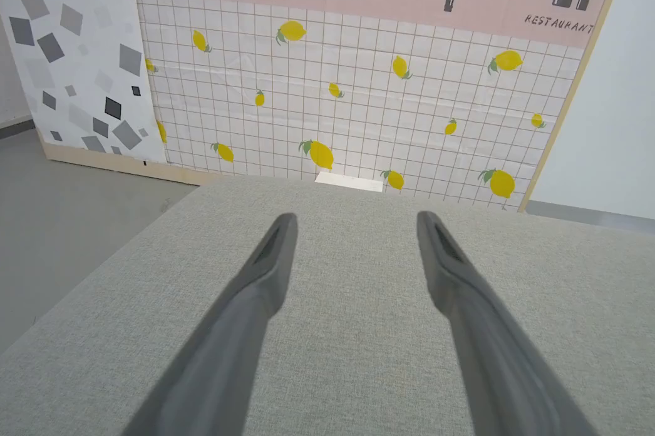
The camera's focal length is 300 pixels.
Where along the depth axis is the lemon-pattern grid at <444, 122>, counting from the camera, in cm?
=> roughly 91.6 cm
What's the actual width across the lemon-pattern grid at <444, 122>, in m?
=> roughly 0.465 m
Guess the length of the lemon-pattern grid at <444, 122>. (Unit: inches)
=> roughly 49.8 in
